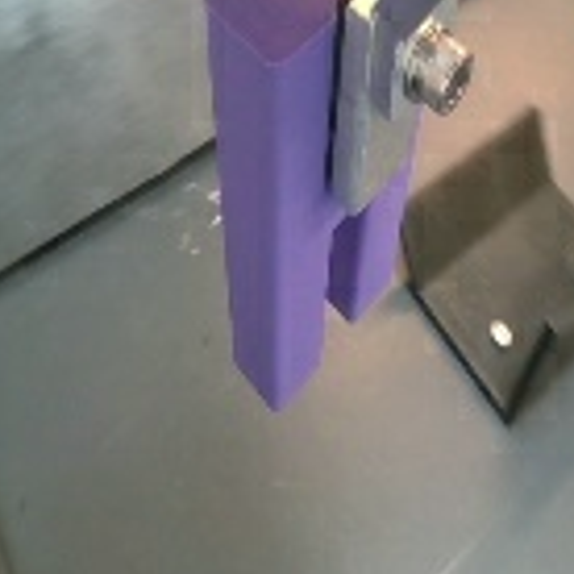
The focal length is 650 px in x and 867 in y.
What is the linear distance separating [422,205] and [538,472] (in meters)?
0.13

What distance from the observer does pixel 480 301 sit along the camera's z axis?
0.39 m

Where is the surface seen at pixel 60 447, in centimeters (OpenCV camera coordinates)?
(-12.3, 6.5, 35.3)

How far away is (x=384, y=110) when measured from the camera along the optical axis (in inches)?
4.84

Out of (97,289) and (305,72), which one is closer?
(305,72)

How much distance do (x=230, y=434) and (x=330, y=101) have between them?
0.24 metres

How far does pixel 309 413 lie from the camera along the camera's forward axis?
1.192 feet

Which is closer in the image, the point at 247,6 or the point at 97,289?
the point at 247,6

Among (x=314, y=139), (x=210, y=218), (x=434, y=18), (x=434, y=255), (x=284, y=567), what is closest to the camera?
(x=434, y=18)

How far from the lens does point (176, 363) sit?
37.5cm

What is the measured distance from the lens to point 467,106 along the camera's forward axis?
0.47 meters

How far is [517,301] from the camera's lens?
1.276 ft

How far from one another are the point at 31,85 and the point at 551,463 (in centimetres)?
34.1

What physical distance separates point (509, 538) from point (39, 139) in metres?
0.32

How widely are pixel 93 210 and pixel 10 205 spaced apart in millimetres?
49

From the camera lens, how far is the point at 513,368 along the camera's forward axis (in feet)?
1.21

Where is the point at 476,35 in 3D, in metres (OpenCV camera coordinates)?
(0.147, -0.147, 0.502)

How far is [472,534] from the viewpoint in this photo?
1.103 ft

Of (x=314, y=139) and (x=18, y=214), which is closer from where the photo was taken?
(x=314, y=139)

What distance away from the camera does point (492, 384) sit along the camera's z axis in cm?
36.5

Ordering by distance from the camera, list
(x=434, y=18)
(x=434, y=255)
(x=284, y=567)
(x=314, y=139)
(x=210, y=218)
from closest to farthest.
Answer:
1. (x=434, y=18)
2. (x=314, y=139)
3. (x=284, y=567)
4. (x=434, y=255)
5. (x=210, y=218)

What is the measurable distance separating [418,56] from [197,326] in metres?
0.28

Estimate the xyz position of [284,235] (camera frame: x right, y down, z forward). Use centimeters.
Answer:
(-0.1, -0.9, 14.8)
